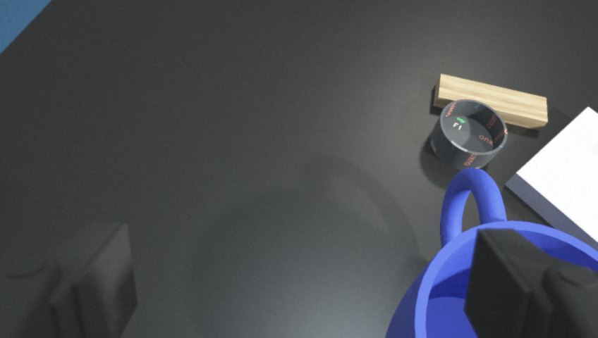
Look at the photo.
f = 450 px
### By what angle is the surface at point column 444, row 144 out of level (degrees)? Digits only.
89

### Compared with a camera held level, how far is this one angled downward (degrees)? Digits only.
60

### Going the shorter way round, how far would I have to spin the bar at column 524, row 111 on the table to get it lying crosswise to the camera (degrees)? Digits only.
13

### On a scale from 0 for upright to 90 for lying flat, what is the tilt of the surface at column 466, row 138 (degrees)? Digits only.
90

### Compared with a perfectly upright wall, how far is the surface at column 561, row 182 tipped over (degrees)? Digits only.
90

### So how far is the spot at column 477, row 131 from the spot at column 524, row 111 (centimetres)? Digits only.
3

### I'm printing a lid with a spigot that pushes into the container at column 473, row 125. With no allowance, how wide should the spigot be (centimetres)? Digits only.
4

